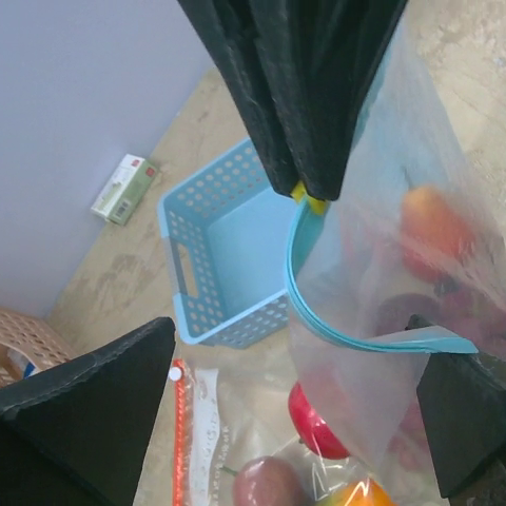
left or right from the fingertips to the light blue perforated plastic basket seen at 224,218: Left
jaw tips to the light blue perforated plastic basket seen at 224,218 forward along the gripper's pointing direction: 34.0 cm
